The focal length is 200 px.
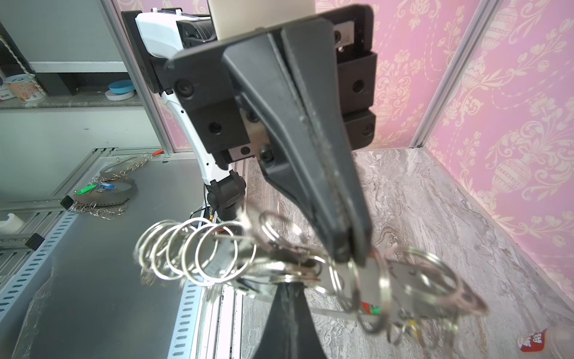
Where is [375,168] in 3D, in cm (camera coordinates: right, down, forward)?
(31.7, -2.2, 73.4)

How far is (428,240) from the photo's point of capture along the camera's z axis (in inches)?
21.16

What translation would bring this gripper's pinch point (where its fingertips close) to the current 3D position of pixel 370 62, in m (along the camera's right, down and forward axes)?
(0.043, -0.105, 0.009)

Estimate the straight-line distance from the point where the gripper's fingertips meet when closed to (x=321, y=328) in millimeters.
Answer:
391

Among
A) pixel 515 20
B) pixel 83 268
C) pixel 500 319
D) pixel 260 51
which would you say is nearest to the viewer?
pixel 260 51

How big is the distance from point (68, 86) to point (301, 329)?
1078 millimetres

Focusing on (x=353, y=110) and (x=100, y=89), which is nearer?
(x=353, y=110)

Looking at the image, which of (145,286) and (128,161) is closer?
(145,286)

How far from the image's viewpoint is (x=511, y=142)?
0.558m

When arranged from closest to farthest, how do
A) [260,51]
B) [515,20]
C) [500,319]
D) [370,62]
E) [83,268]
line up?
[260,51]
[370,62]
[500,319]
[83,268]
[515,20]

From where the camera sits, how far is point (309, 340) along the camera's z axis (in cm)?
6.1

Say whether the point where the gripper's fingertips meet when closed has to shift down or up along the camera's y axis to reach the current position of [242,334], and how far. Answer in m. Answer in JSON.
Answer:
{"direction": "down", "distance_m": 0.238}

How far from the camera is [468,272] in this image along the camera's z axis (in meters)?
0.483

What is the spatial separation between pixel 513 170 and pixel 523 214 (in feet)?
0.367

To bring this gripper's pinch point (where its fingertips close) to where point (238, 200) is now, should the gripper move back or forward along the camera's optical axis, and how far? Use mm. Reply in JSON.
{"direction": "forward", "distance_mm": 388}

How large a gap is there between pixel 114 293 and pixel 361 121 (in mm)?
586

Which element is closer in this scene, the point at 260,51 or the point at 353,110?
the point at 260,51

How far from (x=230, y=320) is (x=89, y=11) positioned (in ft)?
2.747

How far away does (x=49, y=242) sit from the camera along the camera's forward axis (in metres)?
0.506

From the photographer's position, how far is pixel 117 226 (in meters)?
0.542

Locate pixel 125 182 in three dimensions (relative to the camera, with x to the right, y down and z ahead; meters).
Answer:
(-0.528, 0.024, 0.651)

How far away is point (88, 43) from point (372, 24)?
86.7 cm

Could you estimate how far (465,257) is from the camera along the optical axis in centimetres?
50.8

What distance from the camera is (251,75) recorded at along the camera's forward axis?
0.234 ft

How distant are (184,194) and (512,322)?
84.4 cm

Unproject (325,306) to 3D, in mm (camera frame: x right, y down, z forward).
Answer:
(78, 261, 426)

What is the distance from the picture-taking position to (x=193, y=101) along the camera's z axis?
9.3cm
